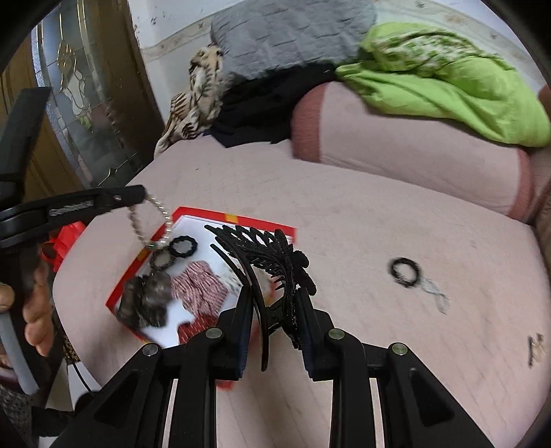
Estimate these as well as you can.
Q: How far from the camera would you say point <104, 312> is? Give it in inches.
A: 11.8
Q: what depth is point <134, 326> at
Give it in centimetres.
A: 25.0
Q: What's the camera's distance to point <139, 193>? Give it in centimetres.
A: 16.5
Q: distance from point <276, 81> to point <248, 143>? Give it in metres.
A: 0.231
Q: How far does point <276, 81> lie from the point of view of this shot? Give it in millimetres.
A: 533
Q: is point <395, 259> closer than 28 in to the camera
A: Yes
